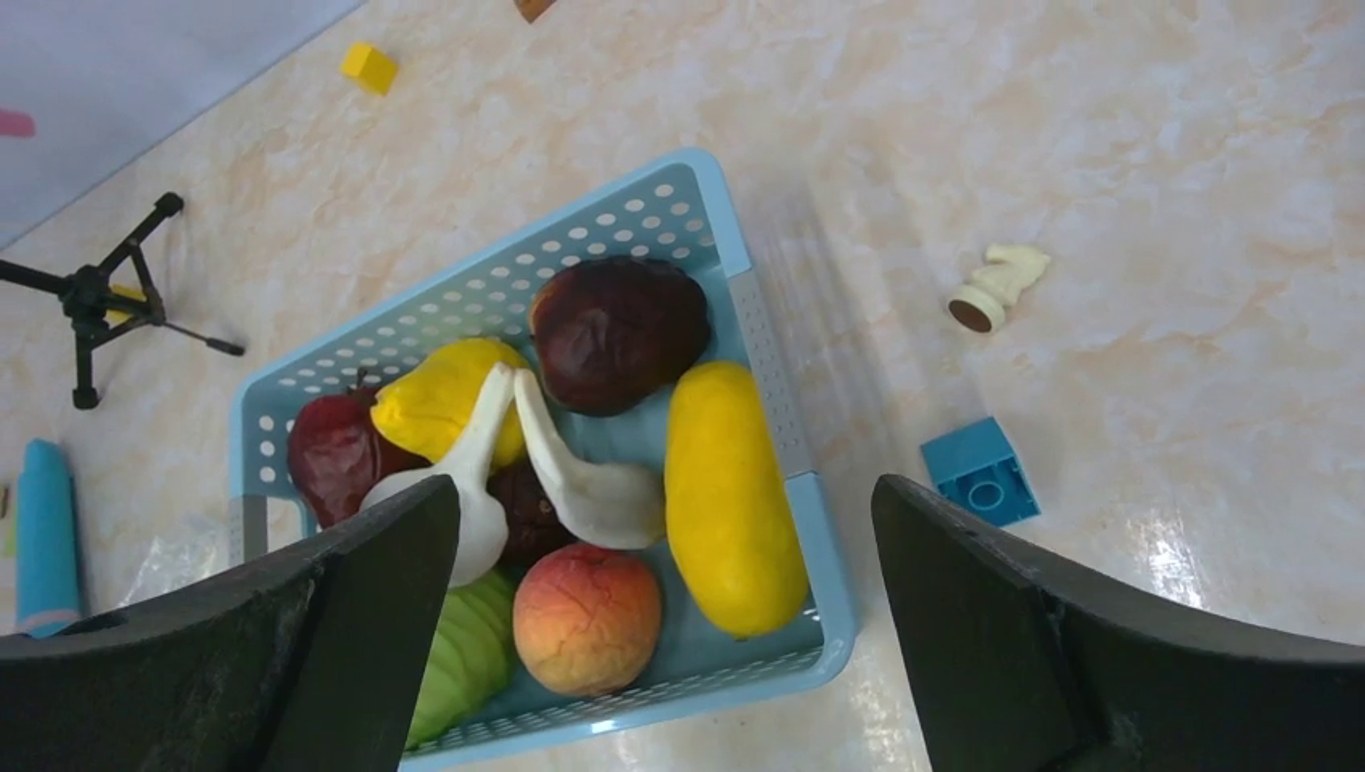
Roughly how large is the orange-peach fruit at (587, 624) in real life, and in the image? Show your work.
Physical span ≈ 6.3 cm
Opposite edges: (587, 544), (587, 695)
Apparent span = 695 - 544 = 151 px
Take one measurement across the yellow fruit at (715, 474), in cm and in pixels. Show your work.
Physical span ≈ 11.2 cm
Opposite edges: (689, 371), (757, 634)
Apparent span = √((757 - 689)² + (634 - 371)²) = 272 px
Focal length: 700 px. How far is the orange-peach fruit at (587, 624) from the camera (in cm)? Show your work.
Distance = focal length × physical span / apparent span = 700 × 6.3 / 151 = 29.2 cm
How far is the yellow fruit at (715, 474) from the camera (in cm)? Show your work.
Distance = focal length × physical span / apparent span = 700 × 11.2 / 272 = 28.8 cm
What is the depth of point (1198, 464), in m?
0.259
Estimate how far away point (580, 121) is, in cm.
42.7
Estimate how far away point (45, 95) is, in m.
0.604
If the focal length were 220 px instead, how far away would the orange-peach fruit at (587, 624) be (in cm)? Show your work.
Distance = focal length × physical span / apparent span = 220 × 6.3 / 151 = 9.2 cm
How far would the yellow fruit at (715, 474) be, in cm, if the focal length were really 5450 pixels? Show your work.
Distance = focal length × physical span / apparent span = 5450 × 11.2 / 272 = 224.4 cm
